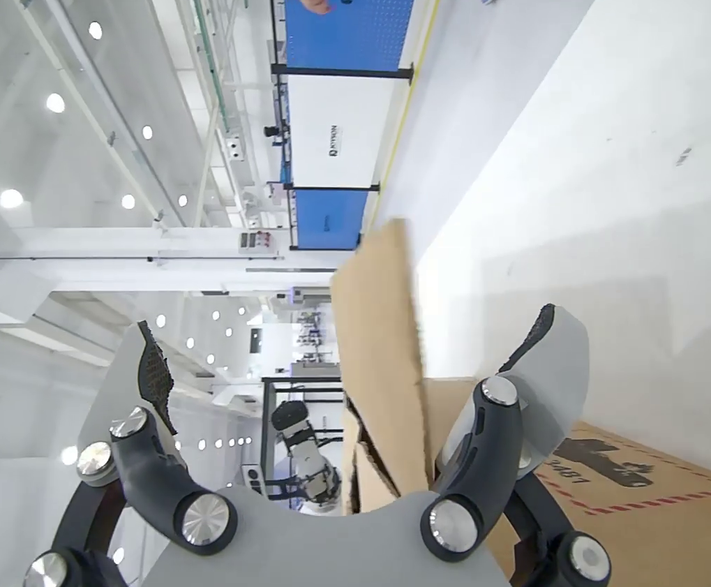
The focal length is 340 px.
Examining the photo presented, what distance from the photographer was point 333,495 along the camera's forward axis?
1.682 feet

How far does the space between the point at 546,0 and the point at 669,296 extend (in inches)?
63.70

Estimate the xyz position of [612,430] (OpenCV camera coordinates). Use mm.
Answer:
(177, 96, 233)

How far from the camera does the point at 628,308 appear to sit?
0.731ft

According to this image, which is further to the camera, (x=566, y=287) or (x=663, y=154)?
(x=566, y=287)

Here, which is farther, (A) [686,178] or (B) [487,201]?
(B) [487,201]

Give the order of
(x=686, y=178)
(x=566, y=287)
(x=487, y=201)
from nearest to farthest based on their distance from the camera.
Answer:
(x=686, y=178) → (x=566, y=287) → (x=487, y=201)

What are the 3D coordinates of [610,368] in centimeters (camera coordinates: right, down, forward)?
(17.7, 5.3, 23.7)

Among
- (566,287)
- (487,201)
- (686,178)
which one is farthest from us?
(487,201)

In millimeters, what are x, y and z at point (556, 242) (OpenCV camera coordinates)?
(170, -43, 294)

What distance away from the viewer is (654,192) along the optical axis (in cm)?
20.1

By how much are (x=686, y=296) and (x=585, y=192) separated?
110 mm

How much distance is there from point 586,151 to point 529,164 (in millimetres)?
74

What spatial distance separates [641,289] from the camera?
0.697ft

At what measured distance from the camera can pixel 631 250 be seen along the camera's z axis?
0.22 metres

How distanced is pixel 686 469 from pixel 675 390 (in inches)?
1.81

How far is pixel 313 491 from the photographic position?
0.51 m

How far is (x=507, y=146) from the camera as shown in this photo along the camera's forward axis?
0.36 metres

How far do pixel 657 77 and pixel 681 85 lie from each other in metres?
0.02

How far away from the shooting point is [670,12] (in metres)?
0.18

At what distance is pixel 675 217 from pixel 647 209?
0.063 feet

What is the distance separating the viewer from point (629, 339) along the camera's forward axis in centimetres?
22.2
